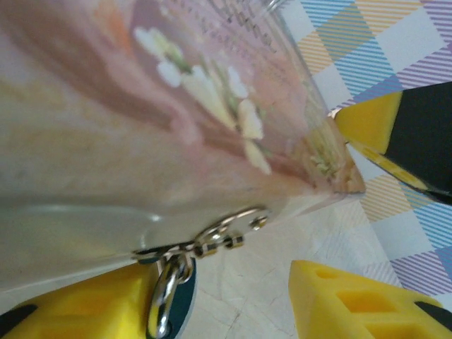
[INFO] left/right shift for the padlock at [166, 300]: Left 0.016 m
